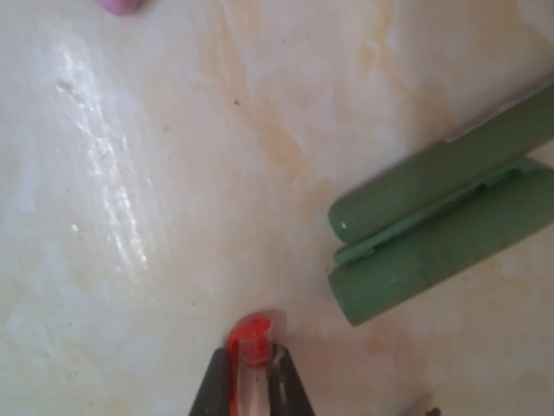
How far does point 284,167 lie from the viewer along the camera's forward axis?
81mm

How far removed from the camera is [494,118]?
0.073 metres

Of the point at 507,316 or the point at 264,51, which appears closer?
the point at 264,51

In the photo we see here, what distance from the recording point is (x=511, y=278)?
0.312 feet

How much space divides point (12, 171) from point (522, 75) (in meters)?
0.126

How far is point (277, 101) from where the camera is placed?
7.5cm

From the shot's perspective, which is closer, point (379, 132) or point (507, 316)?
point (379, 132)

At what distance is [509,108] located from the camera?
0.073 m

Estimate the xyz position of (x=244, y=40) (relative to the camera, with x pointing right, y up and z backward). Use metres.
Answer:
(-0.007, 0.036, -0.070)

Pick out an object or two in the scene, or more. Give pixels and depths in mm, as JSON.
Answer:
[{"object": "green cap", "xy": [455, 246], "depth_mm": 78}, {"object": "green pen", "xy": [529, 128], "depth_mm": 71}, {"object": "red cap", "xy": [252, 350], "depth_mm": 94}]

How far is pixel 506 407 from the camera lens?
0.367 feet

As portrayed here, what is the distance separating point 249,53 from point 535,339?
0.110m

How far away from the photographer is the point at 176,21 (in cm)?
6.7

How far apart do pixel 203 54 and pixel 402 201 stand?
0.182 ft

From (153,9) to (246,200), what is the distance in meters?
0.047

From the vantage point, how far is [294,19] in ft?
0.226

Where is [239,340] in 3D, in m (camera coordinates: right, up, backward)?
(-0.011, -0.035, -0.094)
